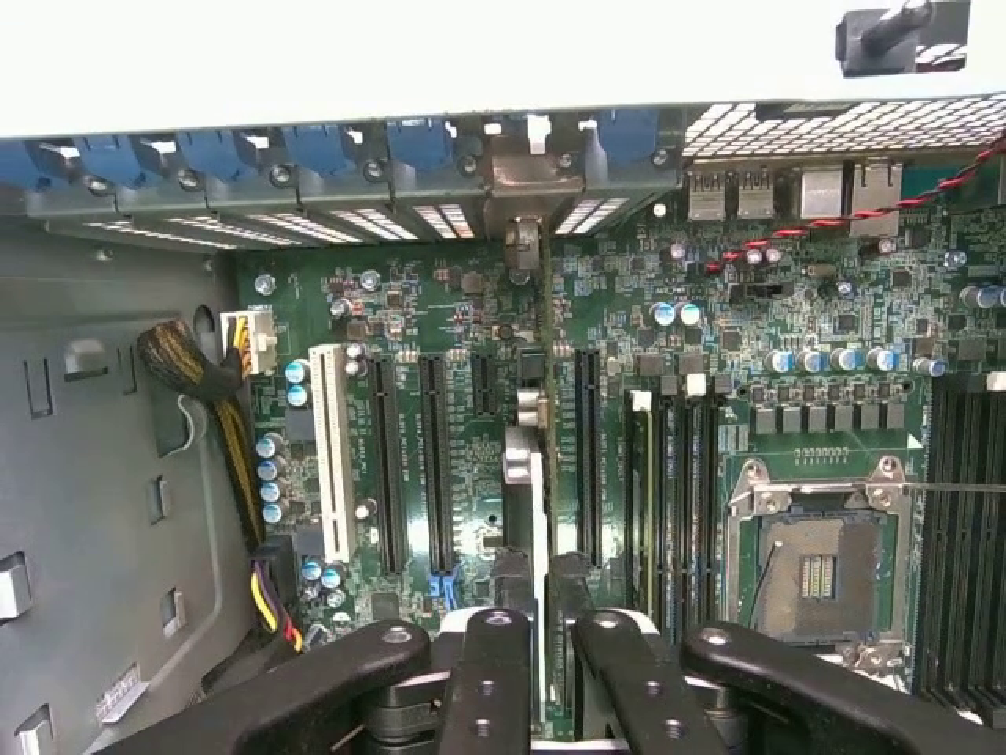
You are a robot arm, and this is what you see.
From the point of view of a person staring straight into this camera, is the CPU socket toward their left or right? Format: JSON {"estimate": "left"}
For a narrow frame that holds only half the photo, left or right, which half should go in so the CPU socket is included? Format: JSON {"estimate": "right"}
